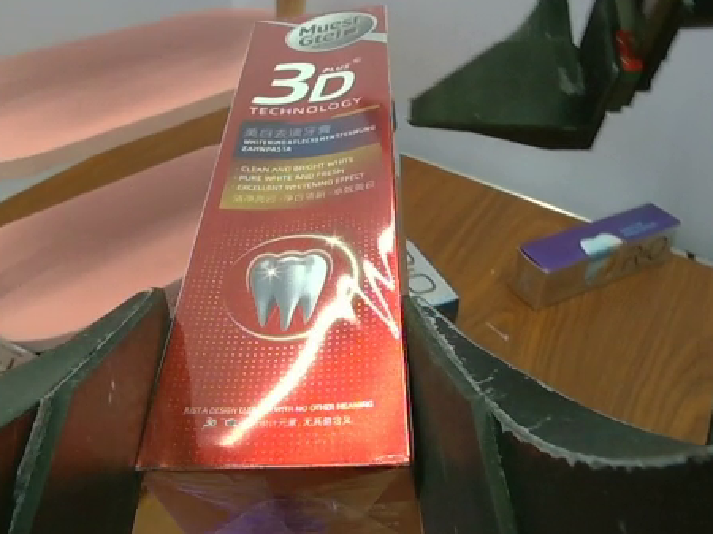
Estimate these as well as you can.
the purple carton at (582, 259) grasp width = 0.060 meters
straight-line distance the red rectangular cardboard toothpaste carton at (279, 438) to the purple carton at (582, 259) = 0.518 meters
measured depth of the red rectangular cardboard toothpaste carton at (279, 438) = 0.122 meters
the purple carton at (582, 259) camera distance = 0.573 meters
